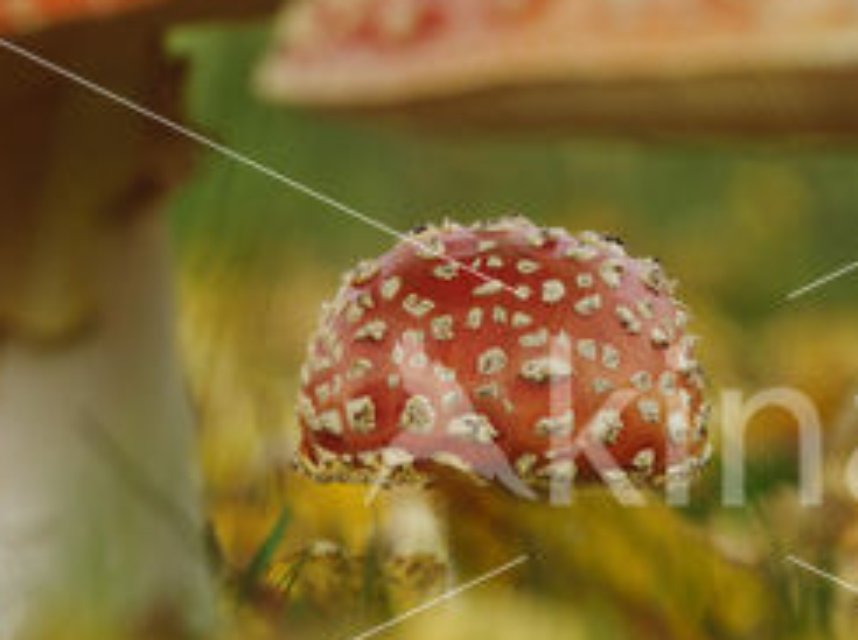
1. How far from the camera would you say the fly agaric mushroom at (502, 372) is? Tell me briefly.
I'd say 45.4 cm.
